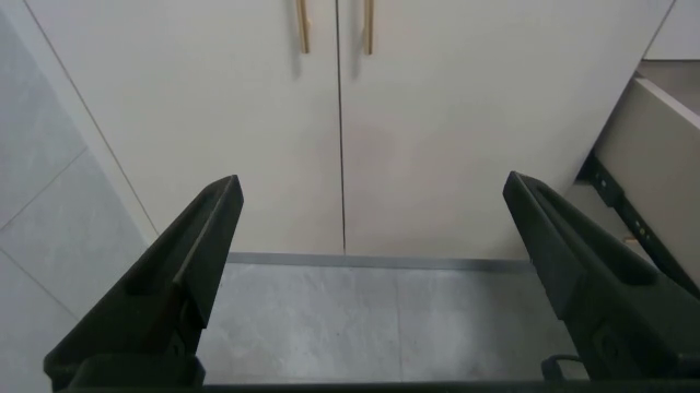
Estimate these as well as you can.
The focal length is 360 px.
depth to the grey floor seen at (361, 321) (inches) = 28.3
distance camera to pixel (72, 202) (inches) = 19.5
camera proximity pixel (109, 44) vs pixel (559, 179) = pixel (109, 44)
pixel (57, 157) camera distance (inches) = 18.6
